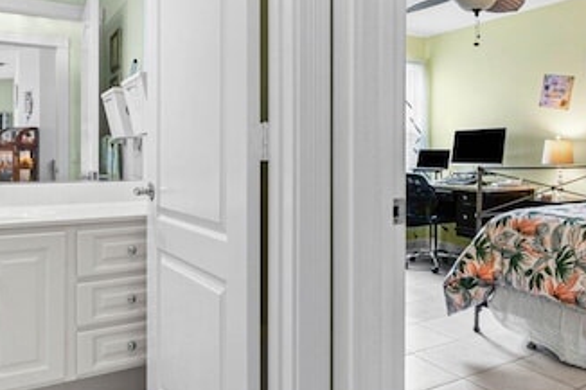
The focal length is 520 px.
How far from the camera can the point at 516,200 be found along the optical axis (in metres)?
4.38

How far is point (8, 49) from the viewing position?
2279 mm

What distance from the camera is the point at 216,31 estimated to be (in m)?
1.35

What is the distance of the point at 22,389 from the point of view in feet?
6.39

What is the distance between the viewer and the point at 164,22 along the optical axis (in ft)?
5.62

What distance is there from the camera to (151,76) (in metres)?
1.85

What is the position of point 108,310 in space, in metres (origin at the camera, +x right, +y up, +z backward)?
(-0.69, -0.42, -2.08)

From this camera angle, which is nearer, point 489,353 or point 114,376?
point 114,376

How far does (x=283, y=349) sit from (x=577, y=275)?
1865 mm

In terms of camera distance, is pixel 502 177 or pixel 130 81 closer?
pixel 130 81

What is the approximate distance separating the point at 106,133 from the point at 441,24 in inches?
153

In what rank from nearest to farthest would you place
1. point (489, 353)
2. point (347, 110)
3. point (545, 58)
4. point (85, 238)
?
point (347, 110), point (85, 238), point (489, 353), point (545, 58)

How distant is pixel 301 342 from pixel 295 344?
0.01m

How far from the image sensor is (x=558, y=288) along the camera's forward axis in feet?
8.28

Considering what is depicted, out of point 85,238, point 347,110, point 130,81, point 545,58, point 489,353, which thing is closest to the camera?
point 347,110

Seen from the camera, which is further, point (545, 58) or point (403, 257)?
point (545, 58)

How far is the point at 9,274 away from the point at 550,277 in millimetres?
2357

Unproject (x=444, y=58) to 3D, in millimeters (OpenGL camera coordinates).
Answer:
(1687, 1518, -5502)

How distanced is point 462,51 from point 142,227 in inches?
170

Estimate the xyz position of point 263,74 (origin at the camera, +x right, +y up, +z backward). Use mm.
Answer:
(-70, 298, -1251)

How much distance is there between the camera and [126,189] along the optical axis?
2543 mm

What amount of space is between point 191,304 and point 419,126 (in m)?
4.71

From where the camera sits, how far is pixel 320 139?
3.80 feet
